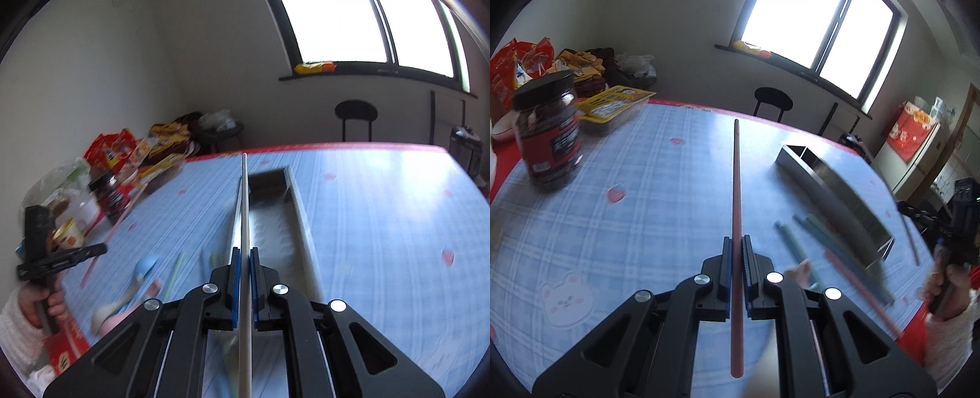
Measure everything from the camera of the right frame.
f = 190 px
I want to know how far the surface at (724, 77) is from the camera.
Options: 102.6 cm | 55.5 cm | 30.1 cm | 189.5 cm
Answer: 102.6 cm
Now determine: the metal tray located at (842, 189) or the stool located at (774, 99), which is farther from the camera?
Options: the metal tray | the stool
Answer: the stool
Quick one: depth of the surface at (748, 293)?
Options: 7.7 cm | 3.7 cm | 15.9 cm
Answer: 7.7 cm
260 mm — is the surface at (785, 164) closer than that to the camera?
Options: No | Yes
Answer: No
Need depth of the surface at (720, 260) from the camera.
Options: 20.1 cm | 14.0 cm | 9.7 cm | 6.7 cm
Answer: 9.7 cm
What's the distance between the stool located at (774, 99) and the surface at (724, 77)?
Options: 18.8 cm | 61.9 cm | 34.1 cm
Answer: 34.1 cm
